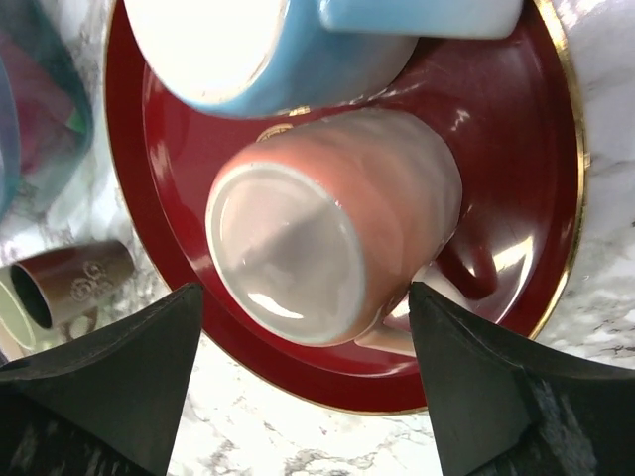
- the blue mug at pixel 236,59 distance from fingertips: 83 millimetres
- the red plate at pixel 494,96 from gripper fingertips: 114 millimetres
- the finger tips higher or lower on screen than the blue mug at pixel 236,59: lower
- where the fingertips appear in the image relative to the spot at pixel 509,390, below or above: above
